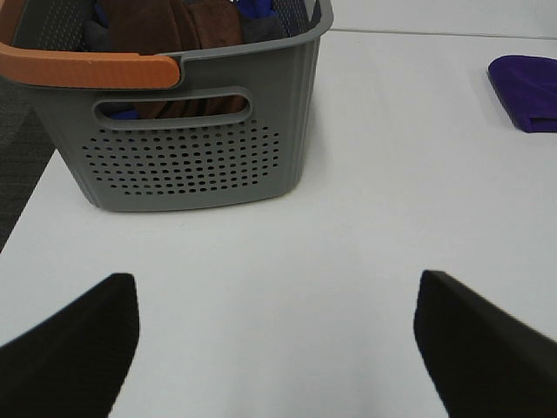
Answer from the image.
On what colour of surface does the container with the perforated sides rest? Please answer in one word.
White
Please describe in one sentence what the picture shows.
A grey plastic basket with an orange handle holds brown, blue and dark fabrics on a white tabletop, with a folded purple cloth lying near the far right edge and two dark gripper fingers in the foreground.
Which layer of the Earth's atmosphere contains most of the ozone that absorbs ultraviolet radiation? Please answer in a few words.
The stratosphere
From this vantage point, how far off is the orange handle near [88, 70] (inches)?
I'd say 11.6 inches.
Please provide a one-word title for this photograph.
Laundry
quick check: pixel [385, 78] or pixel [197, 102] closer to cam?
Pixel [197, 102], I think.
